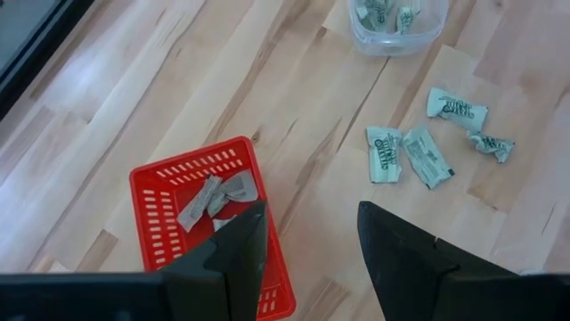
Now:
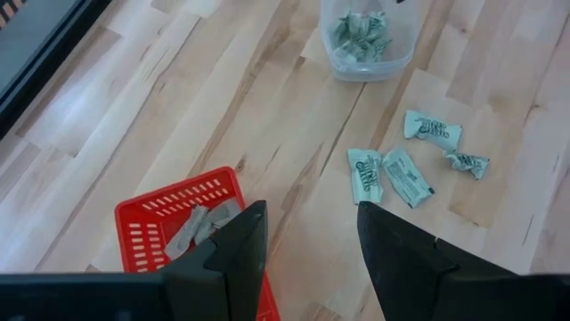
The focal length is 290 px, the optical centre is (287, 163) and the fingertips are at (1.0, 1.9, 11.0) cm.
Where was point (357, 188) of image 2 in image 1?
[374, 166]
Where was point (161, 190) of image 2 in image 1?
[176, 158]
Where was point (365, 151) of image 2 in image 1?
[385, 128]
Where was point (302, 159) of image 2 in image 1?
[319, 133]
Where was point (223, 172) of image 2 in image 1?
[239, 142]
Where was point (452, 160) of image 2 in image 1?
[476, 142]
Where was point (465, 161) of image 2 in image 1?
[489, 144]
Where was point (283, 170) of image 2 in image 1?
[299, 144]
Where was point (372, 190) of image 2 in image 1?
[390, 168]
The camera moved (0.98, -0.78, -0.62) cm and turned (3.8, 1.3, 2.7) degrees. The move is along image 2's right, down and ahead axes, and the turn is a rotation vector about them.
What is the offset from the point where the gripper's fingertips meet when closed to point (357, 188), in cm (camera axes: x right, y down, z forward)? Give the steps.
In image 1: (374, 166)
Lens distortion: small
Without the rotation = (374, 166) rotated by (-3.8, -1.3, -2.7) degrees = (368, 181)
Shift in x = 368 − 357 = 11 px
Pixels from centre = 368 − 287 = 81 px
Depth = (focal length × move right − pixels from centre × move ahead) ÷ shift = (290 × 0.98 − 81 × (-0.62)) ÷ 11 = (284.2 − (-50.22)) ÷ 11 = 334.42 ÷ 11 = 30.4 cm
Right of the camera = (x − centre x) × depth ÷ focal length = (357 − 287) × 30.4 ÷ 290 = 7.3 cm
Down from the camera = (y − centre y) × depth ÷ focal length = (188 − 163) × 30.4 ÷ 290 = 2.6 cm
Offset = (right, down, depth) − fingertips = (7.3, 2.6, 30.4) − (1.0, 1.9, 11.0) = (6.3, 0.7, 19.4) cm
If I closed now, would that point be between the fingertips? no
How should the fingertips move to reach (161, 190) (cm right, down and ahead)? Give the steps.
In image 1: (176, 158)
Lens distortion: small
Without the rotation = (176, 158) rotated by (-3.8, -1.3, -2.7) degrees = (169, 183)
Shift in x = 169 − 161 = 8 px, too small to triangulate
Estimated depth ≈ 25.8 cm
Right of the camera = (x − centre x) × depth ÷ focal length = (161 − 287) × 25.8 ÷ 290 = -11.2 cm
Down from the camera = (y − centre y) × depth ÷ focal length = (190 − 163) × 25.8 ÷ 290 = 2.4 cm
Offset = (right, down, depth) − fingertips = (-11.2, 2.4, 25.8) − (1.0, 1.9, 11.0) = (-12.2, 0.5, 14.8) cm
If I closed now, would that point be between the fingertips? no
